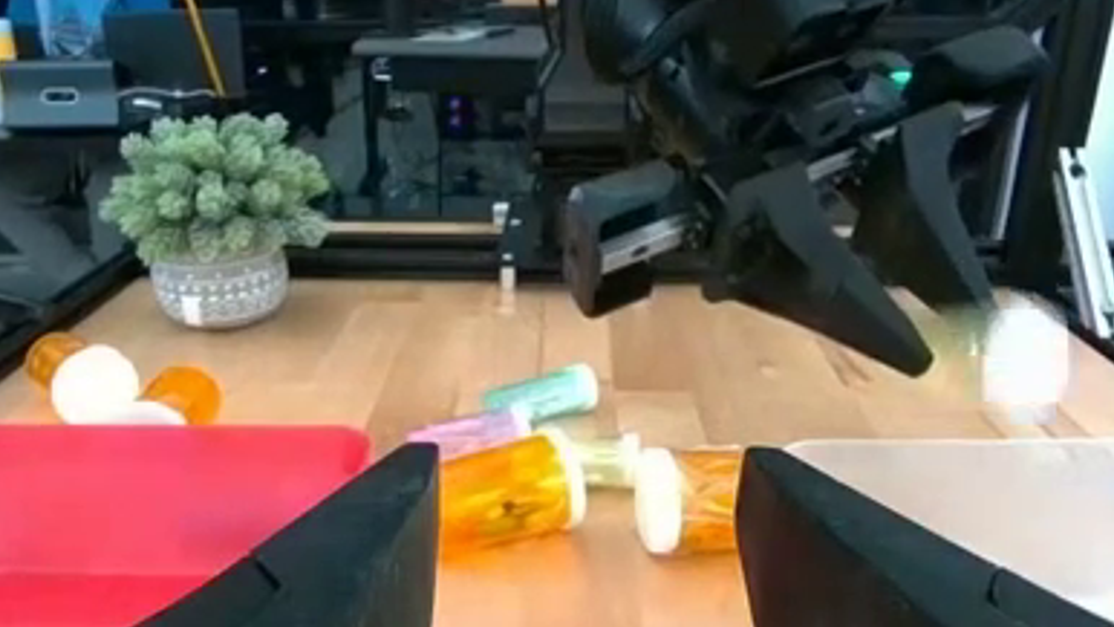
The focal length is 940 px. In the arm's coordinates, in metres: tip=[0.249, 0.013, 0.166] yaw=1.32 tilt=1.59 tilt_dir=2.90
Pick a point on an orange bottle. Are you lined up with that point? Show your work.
Orange bottle: at (512, 489)
Spot straight below the gripper: below the image
Error right in the image ≈ -0.009 m
Error up in the image ≈ 0.264 m
Image right, in the arm's axes = (cos(yaw), sin(yaw)) = (cos(1.32), sin(1.32)) = (0.248, 0.969)
Image up, in the arm's axes = (-sin(yaw), cos(yaw)) = (-0.969, 0.248)
Move = error right × image right + error up × image up = -0.009 × (0.248, 0.969) + 0.264 × (-0.969, 0.248) = (-0.258, 0.057) m
Target = tip + move = (0.249, 0.013) + (-0.258, 0.057) = (-0.009, 0.070) m
Distance to move = √((-0.258)² + 0.057²) = 0.264 m
Lined up (within 0.02 m)? 0.264 ≥ 0.02, so no
